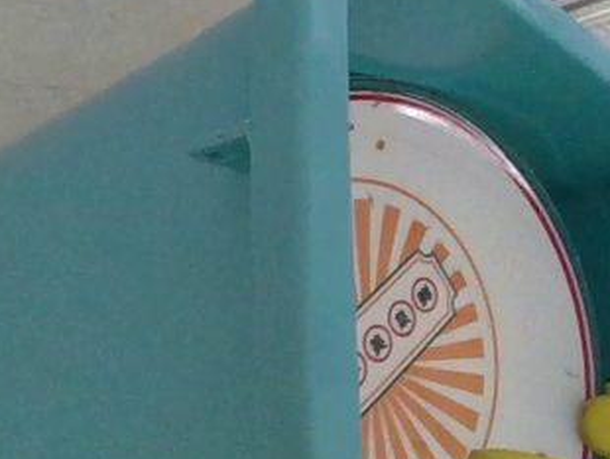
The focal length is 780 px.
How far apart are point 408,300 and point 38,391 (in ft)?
0.386

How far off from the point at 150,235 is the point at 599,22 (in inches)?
30.35

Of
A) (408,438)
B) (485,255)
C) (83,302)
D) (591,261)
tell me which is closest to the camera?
(83,302)

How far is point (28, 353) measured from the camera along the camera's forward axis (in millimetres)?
191

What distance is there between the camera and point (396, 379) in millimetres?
243

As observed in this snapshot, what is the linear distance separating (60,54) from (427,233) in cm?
16.9

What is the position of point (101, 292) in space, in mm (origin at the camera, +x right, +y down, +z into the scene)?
(-46, 14, 171)

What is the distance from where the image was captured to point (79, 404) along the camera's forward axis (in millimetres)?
172

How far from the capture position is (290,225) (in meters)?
0.125

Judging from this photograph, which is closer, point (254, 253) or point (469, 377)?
point (254, 253)

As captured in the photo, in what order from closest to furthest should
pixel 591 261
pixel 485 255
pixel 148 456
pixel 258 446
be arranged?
1. pixel 258 446
2. pixel 148 456
3. pixel 485 255
4. pixel 591 261

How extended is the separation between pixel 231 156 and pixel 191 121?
0.064 ft

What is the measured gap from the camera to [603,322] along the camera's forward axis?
0.405 metres

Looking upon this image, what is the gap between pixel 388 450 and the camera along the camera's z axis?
0.238 metres

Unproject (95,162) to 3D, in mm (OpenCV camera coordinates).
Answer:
(-51, -16, 182)

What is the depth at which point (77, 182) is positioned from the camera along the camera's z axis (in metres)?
0.186

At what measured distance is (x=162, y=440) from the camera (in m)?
0.150

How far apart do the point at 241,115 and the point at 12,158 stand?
10.8 centimetres

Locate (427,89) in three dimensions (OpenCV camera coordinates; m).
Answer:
(0.038, -0.044, 0.251)

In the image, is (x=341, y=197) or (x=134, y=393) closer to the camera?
(x=341, y=197)

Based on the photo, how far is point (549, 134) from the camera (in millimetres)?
314

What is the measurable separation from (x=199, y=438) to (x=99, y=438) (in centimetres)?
3.4

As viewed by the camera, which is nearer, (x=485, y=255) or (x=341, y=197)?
(x=341, y=197)
